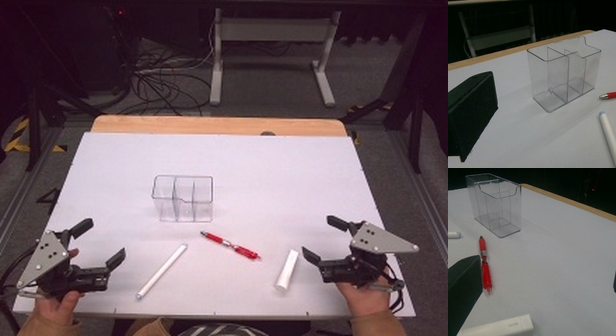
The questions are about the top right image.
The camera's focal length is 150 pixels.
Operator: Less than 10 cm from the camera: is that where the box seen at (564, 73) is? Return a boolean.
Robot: False
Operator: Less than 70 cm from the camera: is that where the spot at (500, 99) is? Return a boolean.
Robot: True
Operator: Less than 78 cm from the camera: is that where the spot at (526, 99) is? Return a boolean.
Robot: True
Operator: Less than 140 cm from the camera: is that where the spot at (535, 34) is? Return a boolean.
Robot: False
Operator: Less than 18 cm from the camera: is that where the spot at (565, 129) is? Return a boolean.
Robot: False
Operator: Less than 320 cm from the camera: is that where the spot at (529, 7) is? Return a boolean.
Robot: True
